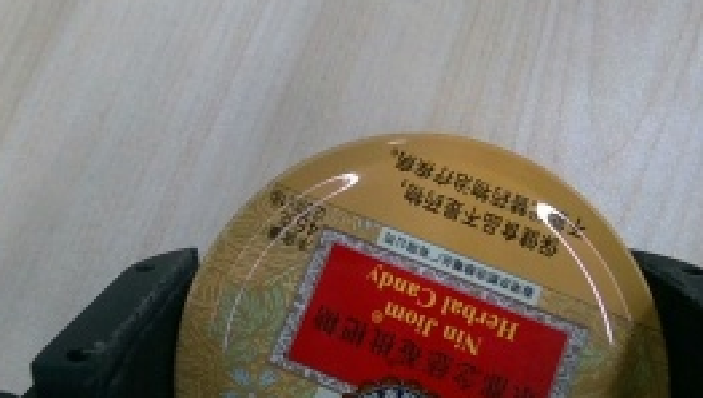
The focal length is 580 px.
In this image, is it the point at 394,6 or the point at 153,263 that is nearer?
the point at 153,263

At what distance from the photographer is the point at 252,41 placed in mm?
123

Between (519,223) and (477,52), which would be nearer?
(519,223)

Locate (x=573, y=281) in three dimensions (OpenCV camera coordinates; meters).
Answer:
(0.029, 0.011, 0.075)

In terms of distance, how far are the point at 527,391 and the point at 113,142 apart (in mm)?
90

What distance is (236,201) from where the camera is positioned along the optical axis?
0.114 m

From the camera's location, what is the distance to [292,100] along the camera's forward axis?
0.120 metres

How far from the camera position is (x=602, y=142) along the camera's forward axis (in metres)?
0.118

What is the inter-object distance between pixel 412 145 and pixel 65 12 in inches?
3.42

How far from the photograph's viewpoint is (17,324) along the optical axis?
0.353ft

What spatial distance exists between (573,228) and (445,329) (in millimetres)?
22

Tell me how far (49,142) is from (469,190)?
0.281 feet

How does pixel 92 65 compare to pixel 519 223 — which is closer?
pixel 519 223

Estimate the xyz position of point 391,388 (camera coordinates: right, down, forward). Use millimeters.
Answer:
(5, 24, 72)

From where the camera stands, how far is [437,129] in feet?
0.388

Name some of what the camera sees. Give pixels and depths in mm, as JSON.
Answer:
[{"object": "round candy tin", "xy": [420, 369], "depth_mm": 72}]

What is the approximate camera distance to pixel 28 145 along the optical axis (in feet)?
0.383

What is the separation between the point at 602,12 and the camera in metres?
0.125
